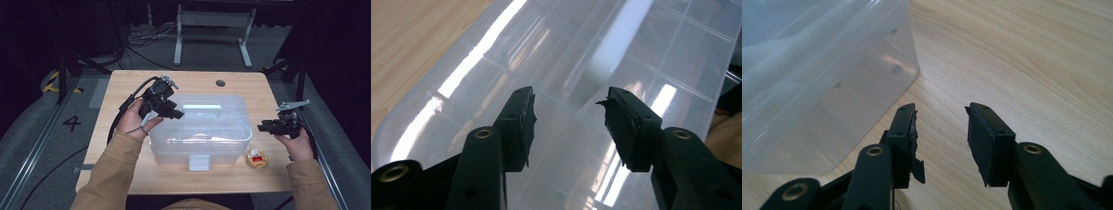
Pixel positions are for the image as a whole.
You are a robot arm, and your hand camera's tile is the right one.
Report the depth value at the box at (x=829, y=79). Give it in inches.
4.7 in, roughly.
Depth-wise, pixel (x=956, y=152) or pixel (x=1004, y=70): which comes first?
It's pixel (x=956, y=152).
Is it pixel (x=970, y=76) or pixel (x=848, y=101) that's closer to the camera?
It's pixel (x=848, y=101).
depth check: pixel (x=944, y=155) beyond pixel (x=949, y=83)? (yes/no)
No.
